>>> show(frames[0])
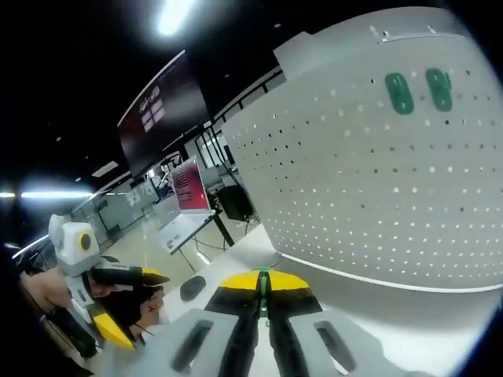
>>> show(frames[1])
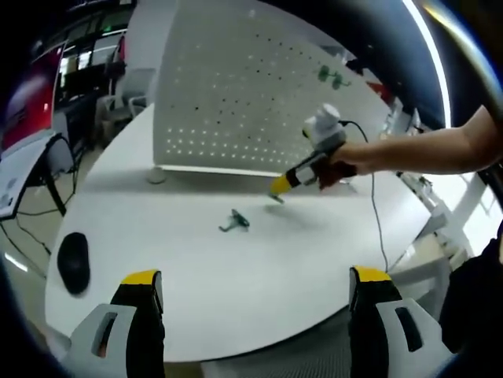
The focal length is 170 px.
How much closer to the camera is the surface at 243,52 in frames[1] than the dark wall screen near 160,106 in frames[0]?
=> 277 millimeters
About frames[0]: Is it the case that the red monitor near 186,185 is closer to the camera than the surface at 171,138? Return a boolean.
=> false
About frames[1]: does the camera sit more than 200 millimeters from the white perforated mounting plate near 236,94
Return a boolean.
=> true
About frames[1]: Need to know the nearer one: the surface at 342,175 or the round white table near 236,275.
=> the round white table near 236,275
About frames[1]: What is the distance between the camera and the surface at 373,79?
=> 2510 millimeters
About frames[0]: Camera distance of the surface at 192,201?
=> 741 millimeters
